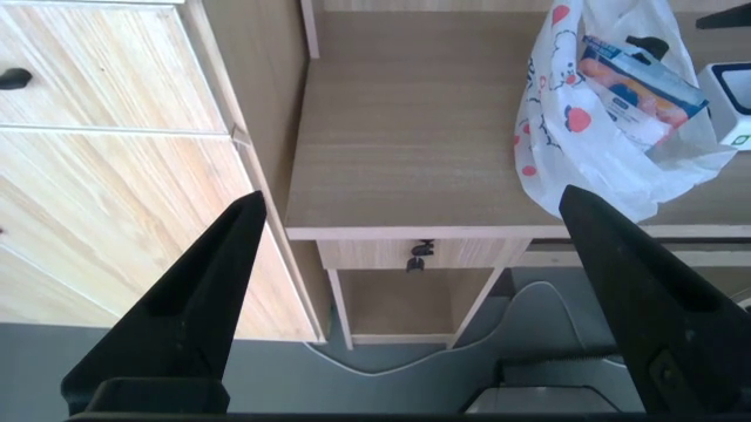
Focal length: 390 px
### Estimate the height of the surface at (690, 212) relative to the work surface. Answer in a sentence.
It's 0 millimetres up.

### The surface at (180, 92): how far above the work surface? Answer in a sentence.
Its height is 162 millimetres.

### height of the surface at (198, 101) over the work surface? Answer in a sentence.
It's 153 millimetres up.

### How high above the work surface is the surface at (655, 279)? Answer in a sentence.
It's 318 millimetres up.

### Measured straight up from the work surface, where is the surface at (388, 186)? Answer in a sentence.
It's 0 millimetres up.

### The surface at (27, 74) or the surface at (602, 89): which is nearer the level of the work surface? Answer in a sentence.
It's the surface at (602, 89).

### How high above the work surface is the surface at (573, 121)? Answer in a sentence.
Its height is 104 millimetres.

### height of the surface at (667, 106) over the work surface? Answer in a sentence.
It's 125 millimetres up.

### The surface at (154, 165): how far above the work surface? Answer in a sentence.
Its height is 57 millimetres.

